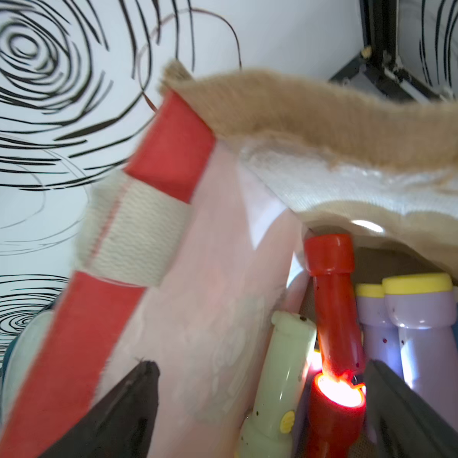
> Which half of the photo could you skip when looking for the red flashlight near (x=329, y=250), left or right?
Left
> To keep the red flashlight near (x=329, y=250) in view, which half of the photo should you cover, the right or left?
Left
